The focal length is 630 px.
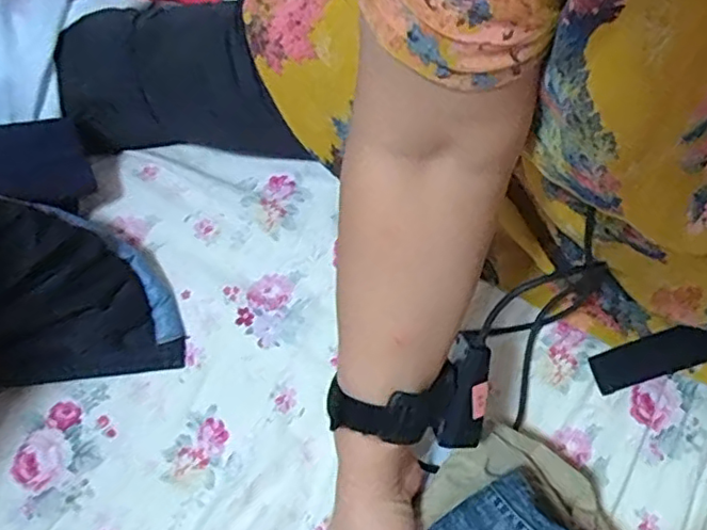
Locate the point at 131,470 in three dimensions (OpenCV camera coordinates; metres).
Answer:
(-0.172, 0.162, 0.521)

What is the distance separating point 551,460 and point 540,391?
0.192 feet

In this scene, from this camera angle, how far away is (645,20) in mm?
218

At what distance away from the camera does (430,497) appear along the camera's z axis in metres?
0.413

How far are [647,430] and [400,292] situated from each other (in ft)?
0.937

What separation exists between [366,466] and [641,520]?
249 mm

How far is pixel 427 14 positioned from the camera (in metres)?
0.236

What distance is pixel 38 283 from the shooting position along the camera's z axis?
1.617 ft

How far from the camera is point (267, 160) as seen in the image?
57.3cm

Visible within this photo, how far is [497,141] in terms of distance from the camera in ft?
0.957

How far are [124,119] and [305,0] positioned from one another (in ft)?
0.599

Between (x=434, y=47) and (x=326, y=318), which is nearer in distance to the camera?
(x=434, y=47)

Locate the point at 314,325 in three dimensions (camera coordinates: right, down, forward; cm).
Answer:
(-3.1, 5.0, 52.9)

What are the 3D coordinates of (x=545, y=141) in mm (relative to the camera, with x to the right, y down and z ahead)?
(100, -65, 319)

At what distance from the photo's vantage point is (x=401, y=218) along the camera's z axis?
0.314m

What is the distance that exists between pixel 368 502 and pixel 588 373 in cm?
22.2

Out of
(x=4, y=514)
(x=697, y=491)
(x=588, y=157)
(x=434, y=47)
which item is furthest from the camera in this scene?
(x=4, y=514)

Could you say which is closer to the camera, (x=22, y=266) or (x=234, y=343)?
(x=22, y=266)

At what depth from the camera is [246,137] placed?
558 mm

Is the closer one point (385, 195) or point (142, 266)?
point (385, 195)

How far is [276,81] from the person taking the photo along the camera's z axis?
1.610ft

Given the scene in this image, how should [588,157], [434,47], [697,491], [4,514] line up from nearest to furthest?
[434,47] < [588,157] < [697,491] < [4,514]

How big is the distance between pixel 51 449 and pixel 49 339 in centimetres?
8.8
